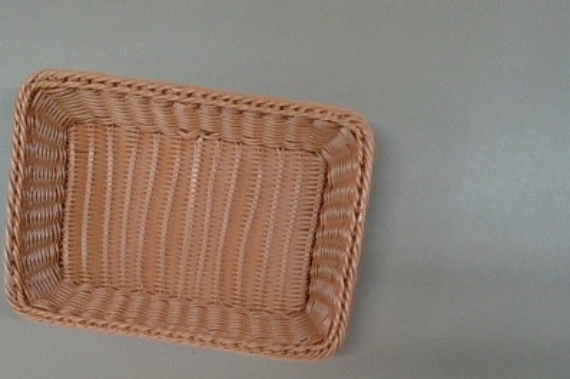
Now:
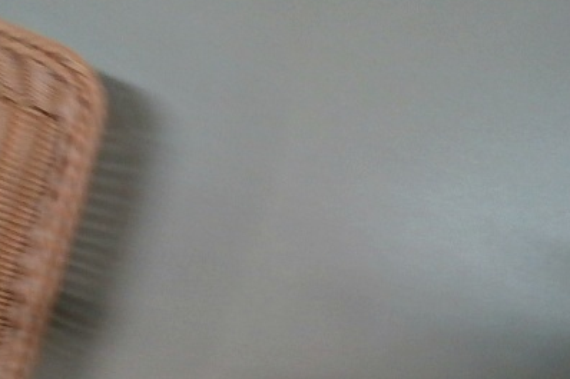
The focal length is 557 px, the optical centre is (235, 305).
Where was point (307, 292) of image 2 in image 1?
[505, 235]
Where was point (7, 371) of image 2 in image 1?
[339, 320]
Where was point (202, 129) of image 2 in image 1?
[418, 142]
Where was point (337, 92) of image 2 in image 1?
[503, 99]
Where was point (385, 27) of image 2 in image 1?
[528, 51]
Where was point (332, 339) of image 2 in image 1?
[528, 263]
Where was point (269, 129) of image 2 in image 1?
[463, 133]
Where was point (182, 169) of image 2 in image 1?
[409, 171]
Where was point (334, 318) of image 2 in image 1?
[526, 249]
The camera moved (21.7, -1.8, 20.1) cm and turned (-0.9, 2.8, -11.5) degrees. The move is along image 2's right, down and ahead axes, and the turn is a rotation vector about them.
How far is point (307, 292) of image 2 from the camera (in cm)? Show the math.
Match in image 1: (505, 235)
Lens distortion: small
Without the rotation = (505, 235) rotated by (0.9, -2.8, 11.5) degrees = (482, 279)
Shift in x = 482 − 307 = 175 px
Pixels from centre = 482 − 235 = 247 px
Depth = (focal length × move right − pixels from centre × move ahead) ÷ shift = (557 × 21.7 − 247 × 20.1) ÷ 175 = (12086.9 − 4964.7) ÷ 175 = 7122.2 ÷ 175 = 40.7 cm
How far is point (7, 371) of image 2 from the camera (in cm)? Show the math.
Match in image 1: (339, 320)
Lens distortion: small
Without the rotation = (339, 320) rotated by (0.9, -2.8, 11.5) degrees = (307, 329)
Shift in x = 307 − 7 = 300 px
Pixels from centre = 307 − 235 = 72 px
Depth = (focal length × move right − pixels from centre × move ahead) ÷ shift = (557 × 21.7 − 72 × 20.1) ÷ 300 = (12086.9 − 1447.2) ÷ 300 = 10639.7 ÷ 300 = 35.5 cm
